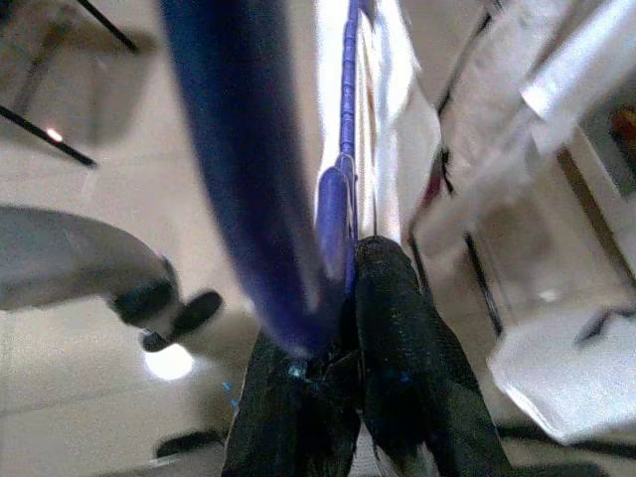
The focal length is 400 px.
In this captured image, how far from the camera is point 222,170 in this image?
62 mm

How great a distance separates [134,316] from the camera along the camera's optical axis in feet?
1.728

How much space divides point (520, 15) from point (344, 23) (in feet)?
1.110

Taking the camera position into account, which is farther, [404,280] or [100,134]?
[100,134]

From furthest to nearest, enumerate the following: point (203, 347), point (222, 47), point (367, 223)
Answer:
point (203, 347), point (367, 223), point (222, 47)

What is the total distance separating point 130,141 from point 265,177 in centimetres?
109.6

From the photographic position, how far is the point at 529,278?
0.927 meters

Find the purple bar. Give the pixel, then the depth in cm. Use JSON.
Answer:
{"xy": [348, 119], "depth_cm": 11.3}

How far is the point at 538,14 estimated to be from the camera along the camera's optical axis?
0.377m

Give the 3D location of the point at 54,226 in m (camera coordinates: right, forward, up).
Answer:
(-0.250, 0.377, 0.006)

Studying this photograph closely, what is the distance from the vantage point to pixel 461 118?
52.6 cm

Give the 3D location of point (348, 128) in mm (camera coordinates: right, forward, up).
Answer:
(8, 108, 28)

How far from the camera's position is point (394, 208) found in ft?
0.367

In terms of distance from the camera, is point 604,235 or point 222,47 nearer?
point 222,47

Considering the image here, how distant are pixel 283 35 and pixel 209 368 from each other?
853mm

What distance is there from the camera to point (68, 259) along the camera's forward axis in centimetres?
38.3

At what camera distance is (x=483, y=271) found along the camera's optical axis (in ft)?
3.028

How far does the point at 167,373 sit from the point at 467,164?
0.697m
